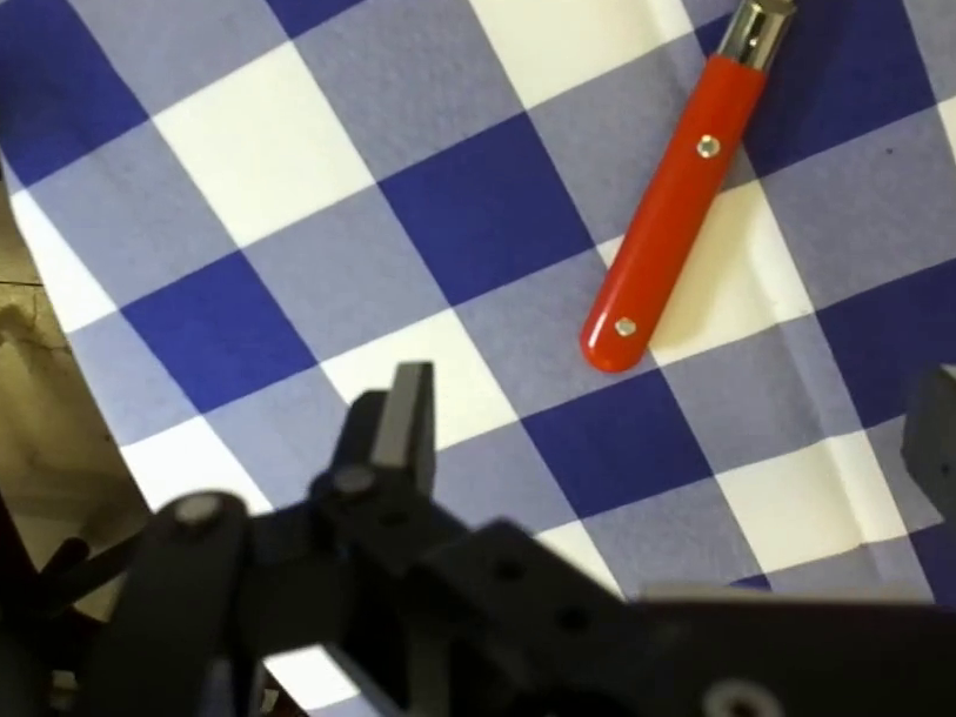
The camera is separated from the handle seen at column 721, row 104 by 20.4 cm.
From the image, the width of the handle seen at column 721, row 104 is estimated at 1.6 cm.
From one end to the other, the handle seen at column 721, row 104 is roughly 8.6 cm.
